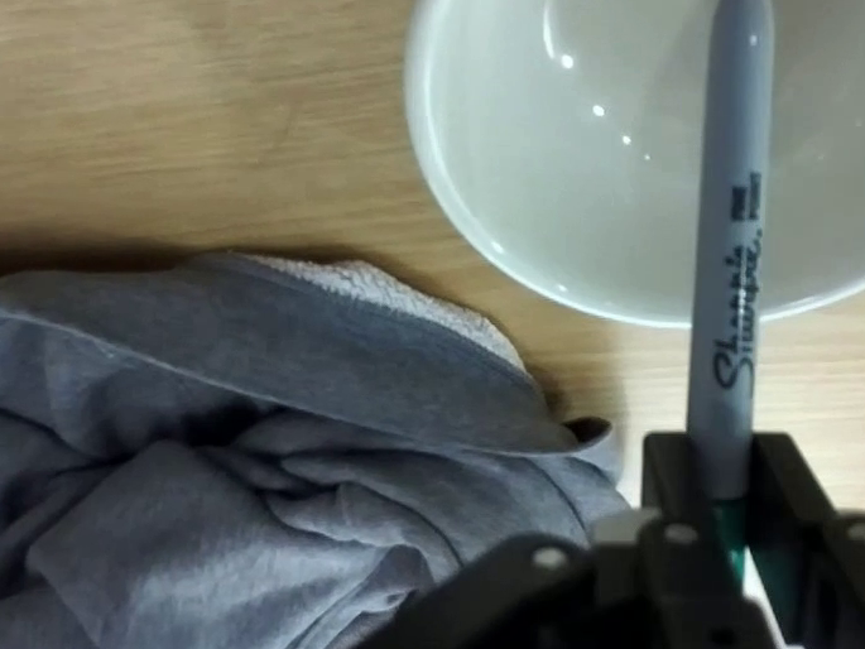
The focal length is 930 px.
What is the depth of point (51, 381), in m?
0.33
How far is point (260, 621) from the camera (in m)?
0.34
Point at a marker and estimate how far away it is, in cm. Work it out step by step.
Location: (745, 27)
Opposite edges: (696, 274), (757, 278)
Apparent size = √((757 - 696)² + (278 - 274)²) = 61 px
Physical size ≈ 1.0 cm
Distance = focal length · physical size / apparent size = 930 · 1.0 / 61 = 15.2 cm
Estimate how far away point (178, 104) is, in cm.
26.0
